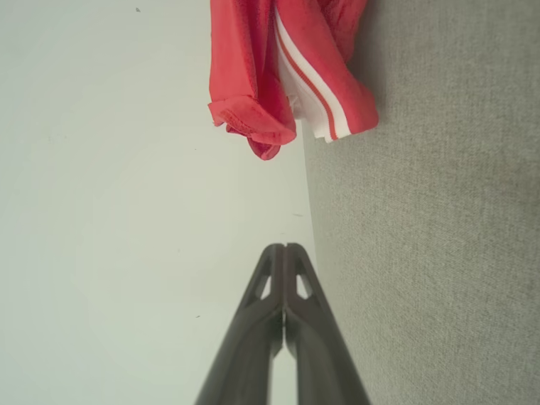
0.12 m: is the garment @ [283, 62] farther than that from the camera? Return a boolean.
true
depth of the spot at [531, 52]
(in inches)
about 4.0 in
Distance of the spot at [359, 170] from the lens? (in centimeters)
about 24.8 cm
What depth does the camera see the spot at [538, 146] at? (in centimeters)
about 10.3 cm
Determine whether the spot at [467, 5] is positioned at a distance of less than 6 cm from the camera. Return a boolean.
false
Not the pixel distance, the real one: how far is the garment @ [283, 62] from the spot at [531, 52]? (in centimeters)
about 9.7 cm
